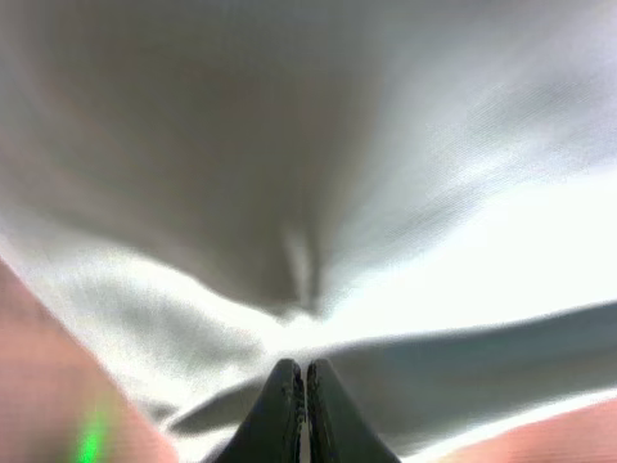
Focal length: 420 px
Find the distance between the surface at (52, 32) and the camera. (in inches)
about 3.1 in
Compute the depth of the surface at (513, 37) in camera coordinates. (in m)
about 0.087 m
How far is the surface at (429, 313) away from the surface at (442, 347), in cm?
about 2.1 cm
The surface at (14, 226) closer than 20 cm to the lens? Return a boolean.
true
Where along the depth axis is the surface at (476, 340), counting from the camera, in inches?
about 5.9 in
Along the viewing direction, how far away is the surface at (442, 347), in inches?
about 5.9 in
